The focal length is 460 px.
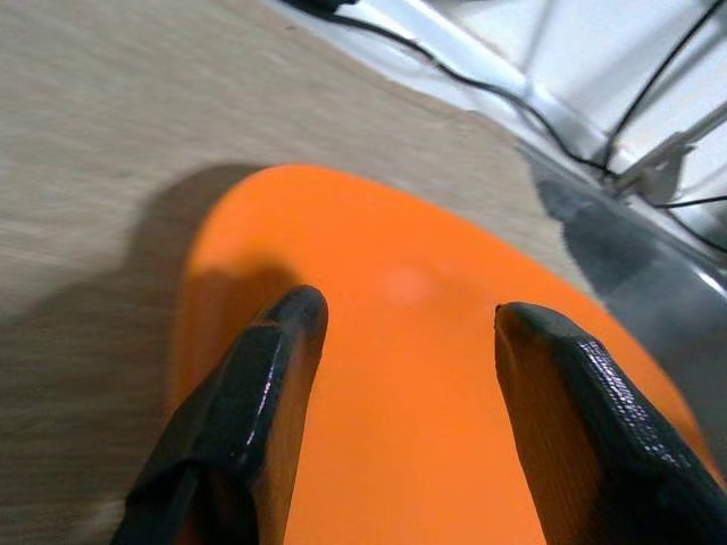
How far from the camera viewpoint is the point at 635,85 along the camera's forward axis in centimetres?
49.3

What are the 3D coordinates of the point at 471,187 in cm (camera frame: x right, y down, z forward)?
(6.5, -5.5, 28.8)

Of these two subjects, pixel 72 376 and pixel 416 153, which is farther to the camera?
pixel 416 153

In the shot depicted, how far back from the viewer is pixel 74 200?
11.9 centimetres

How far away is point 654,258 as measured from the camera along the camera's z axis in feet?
1.86

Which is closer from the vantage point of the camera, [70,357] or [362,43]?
[70,357]

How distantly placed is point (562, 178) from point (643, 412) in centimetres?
42.1

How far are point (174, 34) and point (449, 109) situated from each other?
0.20 meters

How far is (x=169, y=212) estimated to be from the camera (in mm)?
133

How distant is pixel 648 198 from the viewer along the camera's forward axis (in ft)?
1.64

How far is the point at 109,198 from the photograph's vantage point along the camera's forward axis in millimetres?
125

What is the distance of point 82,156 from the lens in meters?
0.13

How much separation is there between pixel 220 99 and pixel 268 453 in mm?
168

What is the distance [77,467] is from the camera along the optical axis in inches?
3.44

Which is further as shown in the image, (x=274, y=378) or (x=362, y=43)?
(x=362, y=43)

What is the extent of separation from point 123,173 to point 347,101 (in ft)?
0.52

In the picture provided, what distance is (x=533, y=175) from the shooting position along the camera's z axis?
1.327ft

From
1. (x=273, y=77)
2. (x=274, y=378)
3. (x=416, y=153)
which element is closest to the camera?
(x=274, y=378)

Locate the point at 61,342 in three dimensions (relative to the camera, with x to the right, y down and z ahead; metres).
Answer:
(-0.066, 0.014, 0.099)

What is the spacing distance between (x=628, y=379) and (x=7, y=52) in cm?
18.2

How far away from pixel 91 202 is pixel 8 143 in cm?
2.6

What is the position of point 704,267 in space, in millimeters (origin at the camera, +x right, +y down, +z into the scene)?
(450, -12, 612)

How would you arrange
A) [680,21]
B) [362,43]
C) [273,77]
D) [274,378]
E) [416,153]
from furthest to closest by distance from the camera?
[680,21] → [362,43] → [416,153] → [273,77] → [274,378]
